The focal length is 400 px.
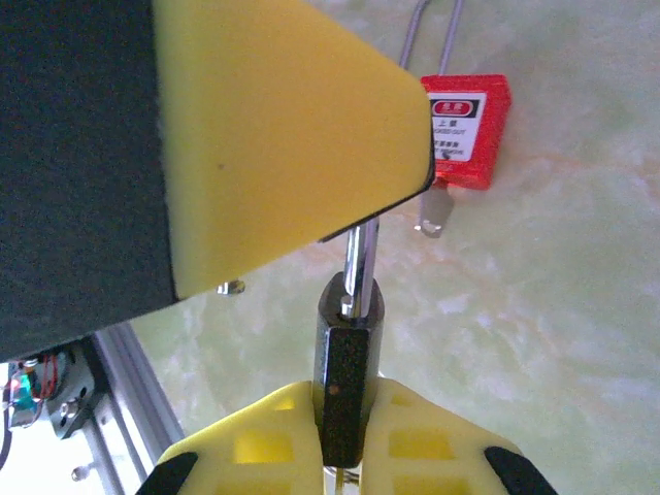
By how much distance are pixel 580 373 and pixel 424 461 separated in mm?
122

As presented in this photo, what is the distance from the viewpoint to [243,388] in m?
0.238

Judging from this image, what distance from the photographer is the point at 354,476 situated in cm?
8.2

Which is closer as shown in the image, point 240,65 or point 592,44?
point 240,65

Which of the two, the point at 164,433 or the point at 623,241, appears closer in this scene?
the point at 623,241

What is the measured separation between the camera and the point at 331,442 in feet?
0.252

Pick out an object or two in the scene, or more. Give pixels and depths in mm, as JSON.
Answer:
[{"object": "key", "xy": [348, 361], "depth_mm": 73}, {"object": "red padlock", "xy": [466, 126], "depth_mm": 169}]

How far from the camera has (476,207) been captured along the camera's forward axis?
0.182 metres

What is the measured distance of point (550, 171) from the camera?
16.8 cm

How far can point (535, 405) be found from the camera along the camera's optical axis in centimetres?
15.8

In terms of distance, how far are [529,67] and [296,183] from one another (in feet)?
0.580

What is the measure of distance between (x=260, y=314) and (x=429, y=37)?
7.03 inches

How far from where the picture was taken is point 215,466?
61mm

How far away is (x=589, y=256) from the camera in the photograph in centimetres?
15.6

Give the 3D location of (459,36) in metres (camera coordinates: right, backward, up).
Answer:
(0.063, -0.198, 0.105)

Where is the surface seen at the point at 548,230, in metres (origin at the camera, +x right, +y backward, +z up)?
(0.089, -0.165, 0.007)

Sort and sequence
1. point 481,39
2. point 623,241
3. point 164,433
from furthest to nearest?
point 164,433 → point 481,39 → point 623,241
